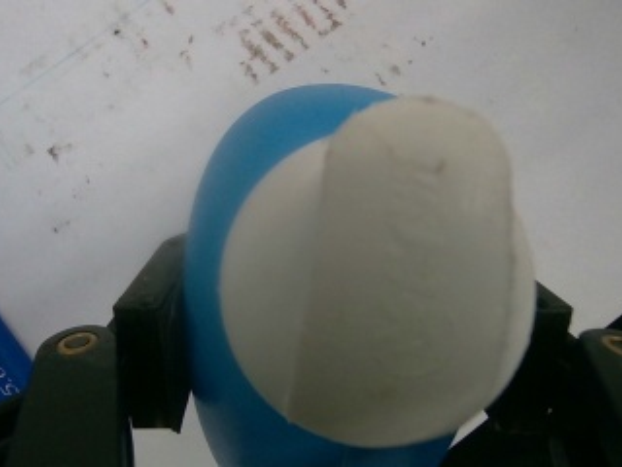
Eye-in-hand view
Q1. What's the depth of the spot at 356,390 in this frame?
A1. 62 mm from the camera.

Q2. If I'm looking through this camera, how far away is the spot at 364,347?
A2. The spot at 364,347 sits about 61 mm away.

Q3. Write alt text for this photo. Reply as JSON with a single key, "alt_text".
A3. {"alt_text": "A blue object with a rounded white top held between black gripper jaws above a white surface with brown marks"}

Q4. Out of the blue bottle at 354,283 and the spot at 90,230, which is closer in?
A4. The blue bottle at 354,283 sits closer.

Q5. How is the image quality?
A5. Dim and a bit soft

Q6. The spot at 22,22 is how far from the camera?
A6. 223 mm or so.

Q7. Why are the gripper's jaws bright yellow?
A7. The gripper's jaws aren't yellow; they are black.

